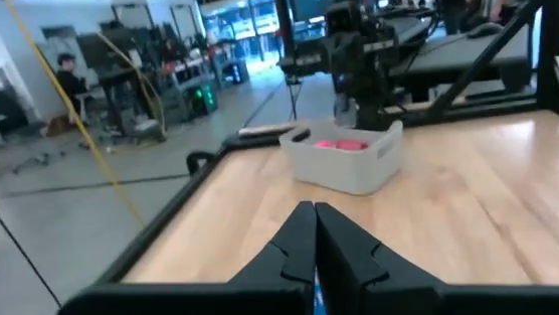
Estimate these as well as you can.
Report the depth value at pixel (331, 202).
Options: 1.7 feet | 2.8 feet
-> 1.7 feet
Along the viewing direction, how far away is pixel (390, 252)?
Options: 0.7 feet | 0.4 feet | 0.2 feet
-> 0.2 feet
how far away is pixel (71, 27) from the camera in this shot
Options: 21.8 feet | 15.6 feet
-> 15.6 feet
